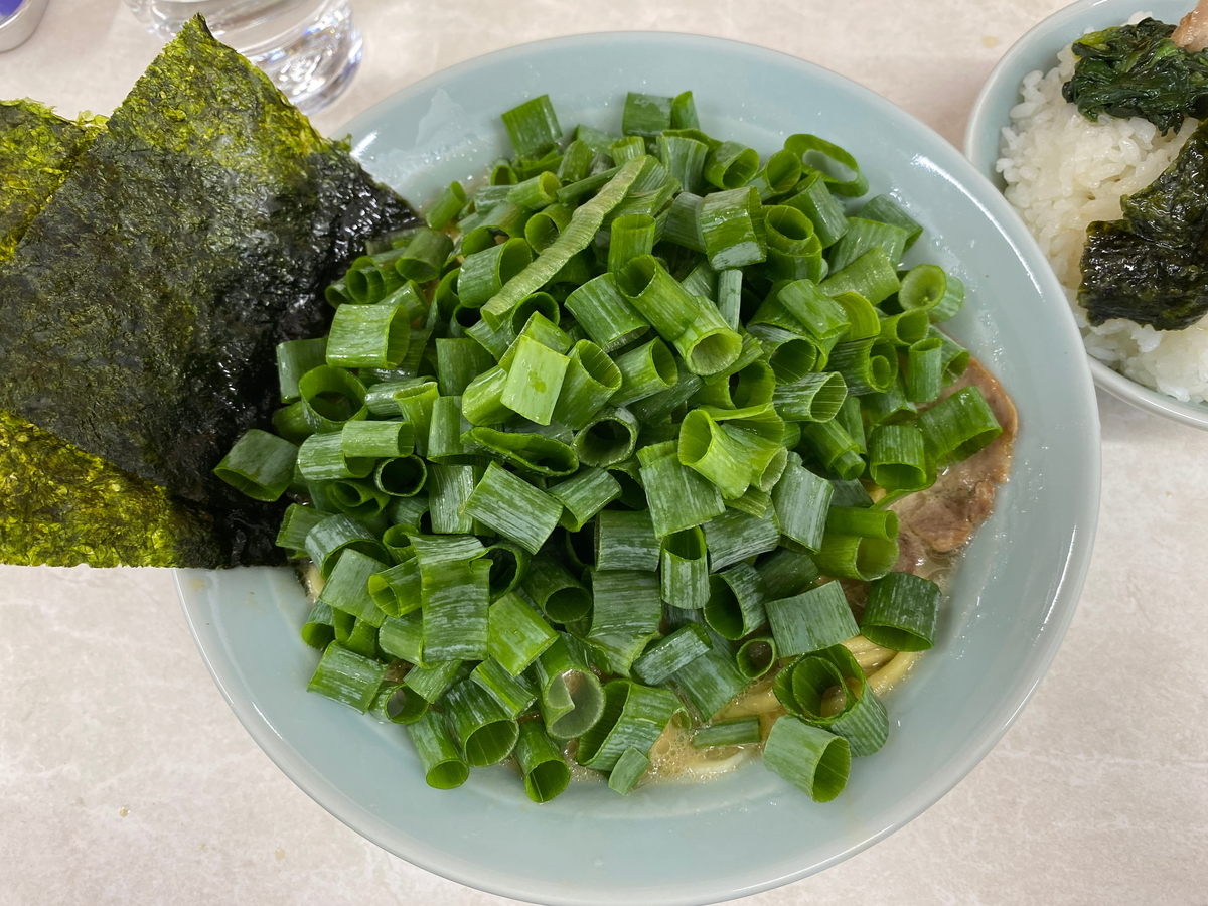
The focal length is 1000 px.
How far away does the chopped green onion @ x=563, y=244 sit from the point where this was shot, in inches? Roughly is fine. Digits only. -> 9
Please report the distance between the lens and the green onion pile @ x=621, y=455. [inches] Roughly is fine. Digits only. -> 8
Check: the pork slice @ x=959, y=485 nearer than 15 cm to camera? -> no
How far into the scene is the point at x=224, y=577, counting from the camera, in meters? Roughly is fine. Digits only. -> 0.23
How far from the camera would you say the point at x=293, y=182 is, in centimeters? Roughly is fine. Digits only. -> 24
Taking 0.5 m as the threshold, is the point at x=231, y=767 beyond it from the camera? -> no
